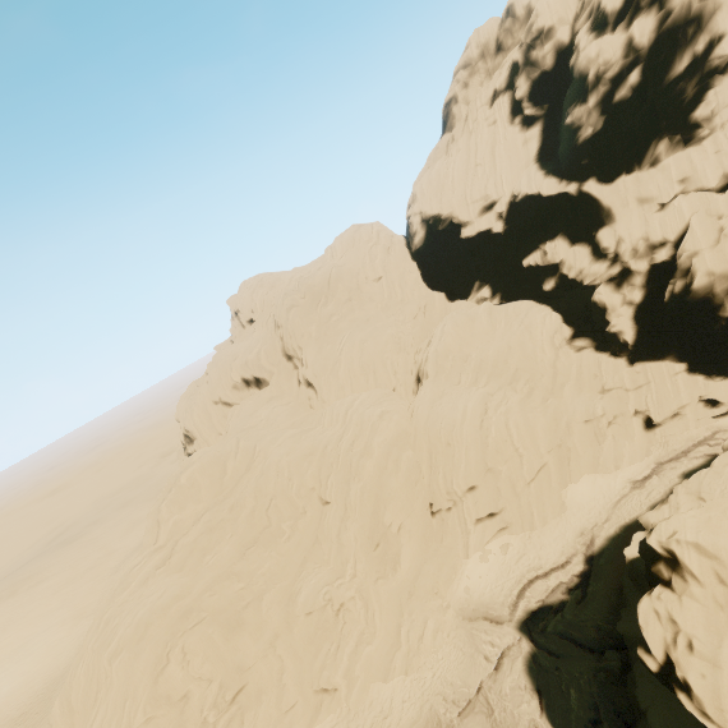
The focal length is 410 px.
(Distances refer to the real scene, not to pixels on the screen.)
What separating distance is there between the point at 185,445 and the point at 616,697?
51.3 meters

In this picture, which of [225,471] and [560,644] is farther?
[225,471]

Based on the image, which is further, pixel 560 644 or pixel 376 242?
pixel 376 242

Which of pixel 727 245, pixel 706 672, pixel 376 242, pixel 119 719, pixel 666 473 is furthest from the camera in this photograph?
pixel 376 242

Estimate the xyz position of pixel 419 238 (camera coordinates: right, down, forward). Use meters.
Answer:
(7.03, -15.84, 51.40)

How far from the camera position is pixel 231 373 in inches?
1950

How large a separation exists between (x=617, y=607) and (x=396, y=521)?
14.5 metres

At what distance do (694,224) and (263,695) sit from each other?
43000mm

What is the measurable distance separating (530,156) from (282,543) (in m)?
42.9

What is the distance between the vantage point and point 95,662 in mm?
25731

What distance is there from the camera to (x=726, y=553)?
13039 mm

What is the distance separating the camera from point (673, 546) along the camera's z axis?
46.5 ft

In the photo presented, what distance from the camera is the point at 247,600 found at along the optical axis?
27.7 meters

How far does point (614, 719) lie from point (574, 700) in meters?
1.95

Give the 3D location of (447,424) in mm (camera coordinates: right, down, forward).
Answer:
(6861, 4953, 33304)

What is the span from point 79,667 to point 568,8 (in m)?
62.8

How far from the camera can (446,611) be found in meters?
28.7

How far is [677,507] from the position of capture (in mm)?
21339

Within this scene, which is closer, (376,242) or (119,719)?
(119,719)

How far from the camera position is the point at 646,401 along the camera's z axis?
33.6 m

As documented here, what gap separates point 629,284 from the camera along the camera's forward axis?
33.3m

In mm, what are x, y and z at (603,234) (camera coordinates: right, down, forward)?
(20366, -11018, 34486)

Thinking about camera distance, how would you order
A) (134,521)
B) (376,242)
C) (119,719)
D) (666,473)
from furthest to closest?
(134,521) → (376,242) → (666,473) → (119,719)
